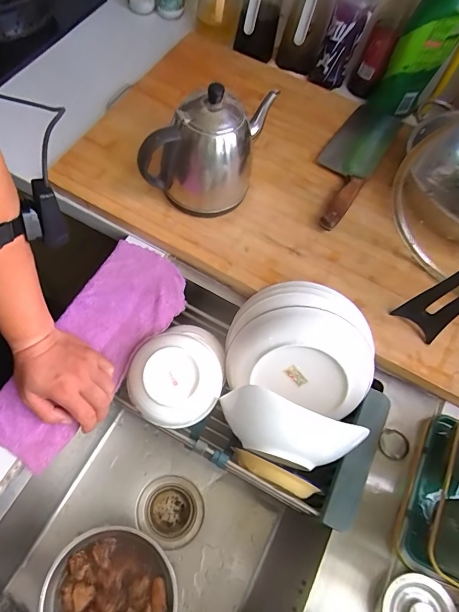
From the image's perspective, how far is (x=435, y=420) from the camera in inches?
20.63

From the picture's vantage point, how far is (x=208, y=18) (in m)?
0.788

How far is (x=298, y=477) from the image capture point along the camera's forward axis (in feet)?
1.484

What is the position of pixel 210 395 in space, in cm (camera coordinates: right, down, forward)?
(-2.6, 12.0, 48.1)

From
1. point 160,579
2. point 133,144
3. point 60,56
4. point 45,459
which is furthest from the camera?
point 60,56

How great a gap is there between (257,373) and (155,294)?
0.613ft

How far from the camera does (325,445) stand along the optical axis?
0.430 meters

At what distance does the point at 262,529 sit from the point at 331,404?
0.258 m

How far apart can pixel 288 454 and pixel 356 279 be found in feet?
0.940

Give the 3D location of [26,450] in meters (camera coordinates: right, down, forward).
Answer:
(-0.253, 0.181, 0.429)

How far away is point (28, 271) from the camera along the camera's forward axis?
15.44 inches

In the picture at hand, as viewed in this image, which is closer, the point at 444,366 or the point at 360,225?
the point at 444,366

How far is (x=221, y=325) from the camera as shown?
588 mm

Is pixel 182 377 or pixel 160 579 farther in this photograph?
pixel 160 579

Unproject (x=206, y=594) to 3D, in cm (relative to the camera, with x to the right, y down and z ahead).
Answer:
(-3.8, 45.3, 55.5)

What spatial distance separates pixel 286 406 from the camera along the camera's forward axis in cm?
41.5

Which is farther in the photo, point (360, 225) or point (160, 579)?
point (360, 225)

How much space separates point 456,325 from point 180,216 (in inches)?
17.20

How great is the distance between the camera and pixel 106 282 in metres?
0.542

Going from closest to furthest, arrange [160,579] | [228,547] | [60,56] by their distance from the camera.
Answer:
1. [160,579]
2. [228,547]
3. [60,56]

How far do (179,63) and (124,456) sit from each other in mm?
734

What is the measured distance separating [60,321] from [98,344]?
66 mm

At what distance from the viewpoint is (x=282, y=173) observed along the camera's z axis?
65.9 centimetres
